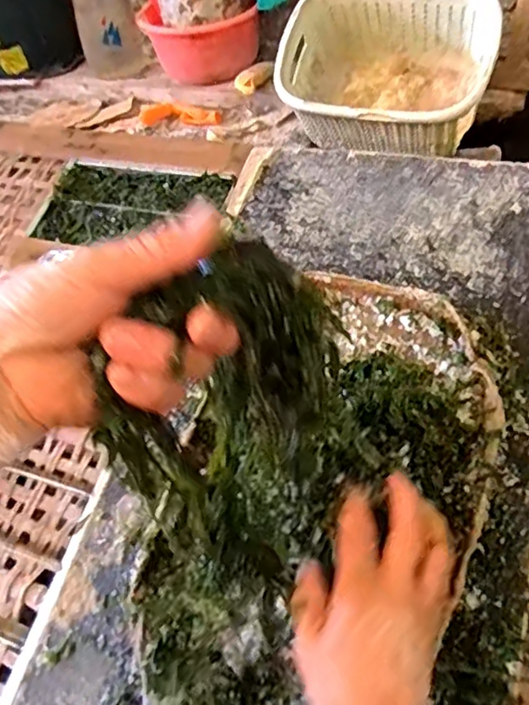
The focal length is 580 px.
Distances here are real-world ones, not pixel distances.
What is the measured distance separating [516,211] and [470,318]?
127 millimetres

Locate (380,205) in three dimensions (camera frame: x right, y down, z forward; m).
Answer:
(0.117, -0.147, 0.576)

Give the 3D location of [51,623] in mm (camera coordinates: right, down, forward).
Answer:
(-168, 214, 467)

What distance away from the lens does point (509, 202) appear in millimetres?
541

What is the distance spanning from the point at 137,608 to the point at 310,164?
45.9 centimetres

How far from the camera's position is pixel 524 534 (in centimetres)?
41.1

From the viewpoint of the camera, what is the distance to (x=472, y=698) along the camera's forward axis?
375mm

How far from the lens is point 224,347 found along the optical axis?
0.809 feet

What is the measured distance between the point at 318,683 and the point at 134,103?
2.778 ft

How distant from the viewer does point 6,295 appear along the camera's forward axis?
0.754 ft

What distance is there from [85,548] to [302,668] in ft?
0.786

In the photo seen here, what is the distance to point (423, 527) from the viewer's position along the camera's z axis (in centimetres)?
36.0

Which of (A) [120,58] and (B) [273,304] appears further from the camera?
(A) [120,58]

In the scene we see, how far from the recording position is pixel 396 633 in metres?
0.316

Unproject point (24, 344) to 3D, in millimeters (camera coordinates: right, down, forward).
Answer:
(-93, -3, 229)

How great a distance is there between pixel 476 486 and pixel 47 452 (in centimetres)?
40.1

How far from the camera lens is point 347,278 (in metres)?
0.524

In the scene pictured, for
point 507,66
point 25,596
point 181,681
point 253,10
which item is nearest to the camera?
point 181,681

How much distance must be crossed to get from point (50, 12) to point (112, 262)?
954mm

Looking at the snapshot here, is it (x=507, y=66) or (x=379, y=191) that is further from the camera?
(x=507, y=66)

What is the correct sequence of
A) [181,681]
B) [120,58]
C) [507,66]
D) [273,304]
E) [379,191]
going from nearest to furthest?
[273,304], [181,681], [379,191], [507,66], [120,58]

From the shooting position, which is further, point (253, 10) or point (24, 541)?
point (253, 10)

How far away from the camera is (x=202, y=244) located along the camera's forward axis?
23.9 cm
